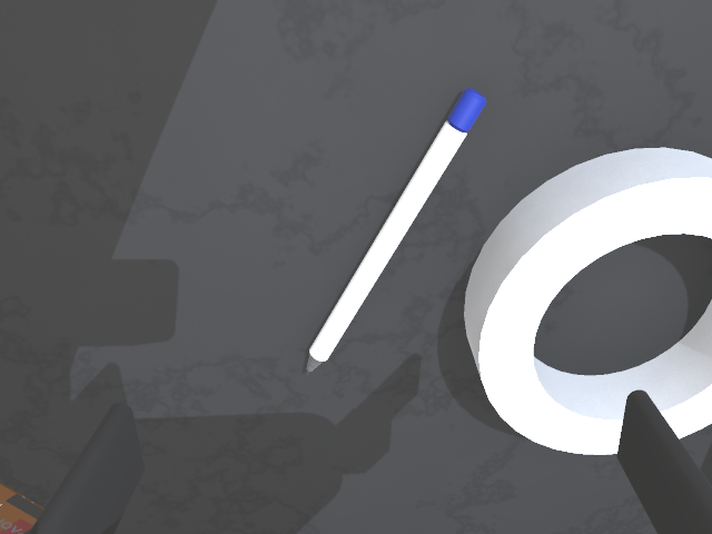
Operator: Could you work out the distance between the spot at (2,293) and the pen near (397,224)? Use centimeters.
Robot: 12.8 centimeters
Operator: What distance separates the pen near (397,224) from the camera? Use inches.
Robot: 7.4 inches
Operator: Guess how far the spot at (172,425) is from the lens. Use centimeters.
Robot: 23.7 centimeters
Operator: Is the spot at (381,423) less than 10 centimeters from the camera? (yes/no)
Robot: no
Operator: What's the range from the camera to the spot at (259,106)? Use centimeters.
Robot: 17.6 centimeters
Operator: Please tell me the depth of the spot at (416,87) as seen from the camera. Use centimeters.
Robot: 17.5 centimeters
